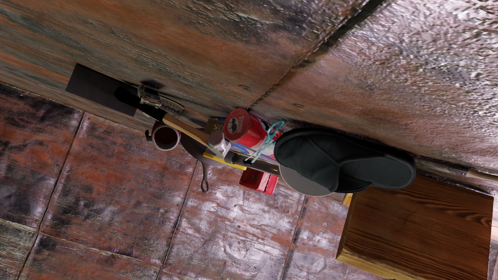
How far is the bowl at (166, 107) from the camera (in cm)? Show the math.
Opposite edges: (142, 113), (181, 113)
Actual span ≈ 10.8 cm
Apparent span = 181 − 142 = 39 px
Focal length ≈ 360 px
Distance = focal length × actual span ÷ apparent span = 360 × 10.8 ÷ 39 = 99.7 cm
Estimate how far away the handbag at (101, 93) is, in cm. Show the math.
Opposite edges: (68, 81), (136, 108)
Actual span ≈ 20.7 cm
Apparent span = √((136 − 68)² + (108 − 81)²) = 73 px
Distance = focal length × actual span ÷ apparent span = 360 × 20.7 ÷ 73 = 102.1 cm
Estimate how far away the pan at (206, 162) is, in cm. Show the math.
Opposite edges: (181, 131), (208, 191)
Actual span ≈ 21.4 cm
Apparent span = √((208 − 181)² + (191 − 131)²) = 66 px
Distance = focal length × actual span ÷ apparent span = 360 × 21.4 ÷ 66 = 116.7 cm
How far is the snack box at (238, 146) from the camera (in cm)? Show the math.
Opposite edges: (206, 123), (275, 143)
Actual span ≈ 19.9 cm
Apparent span = √((275 − 206)² + (143 − 123)²) = 72 px
Distance = focal length × actual span ÷ apparent span = 360 × 19.9 ÷ 72 = 99.5 cm
